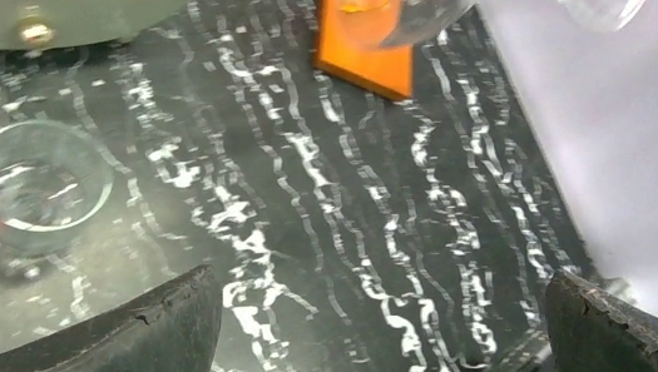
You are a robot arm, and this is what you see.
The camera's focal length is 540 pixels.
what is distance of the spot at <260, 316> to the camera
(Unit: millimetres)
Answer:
486 millimetres
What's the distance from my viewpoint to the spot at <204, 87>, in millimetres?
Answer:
526 millimetres
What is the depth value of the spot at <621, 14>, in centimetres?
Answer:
23.5 centimetres
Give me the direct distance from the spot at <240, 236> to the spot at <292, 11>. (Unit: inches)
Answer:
10.4 inches
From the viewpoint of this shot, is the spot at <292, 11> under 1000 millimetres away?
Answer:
yes
